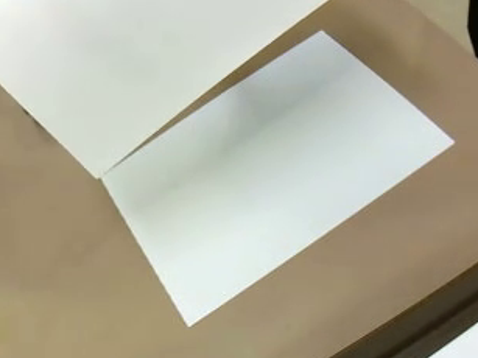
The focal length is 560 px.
**Question:** real length of the sheet located at column 296, row 148, in millimetres? Answer in a sentence.
**Answer:** The estimated length of the sheet located at column 296, row 148 is 291 mm.

**Question:** Depth of the sheet located at column 296, row 148 from the viewer, in millimetres? Answer in a sentence.
**Answer:** Looking through the camera, the sheet located at column 296, row 148 is about 528 mm away.

